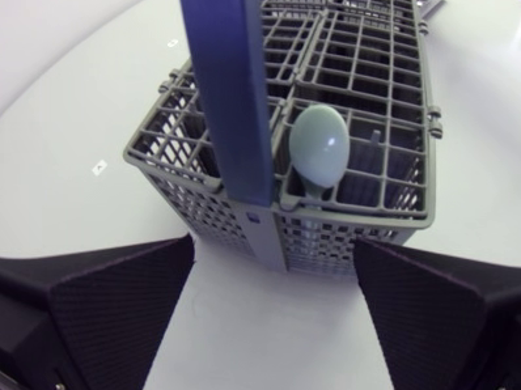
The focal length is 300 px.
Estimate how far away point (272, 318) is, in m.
0.196
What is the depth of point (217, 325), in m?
0.195
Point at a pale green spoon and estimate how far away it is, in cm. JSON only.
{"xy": [320, 144], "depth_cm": 10.4}
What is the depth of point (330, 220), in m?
0.116
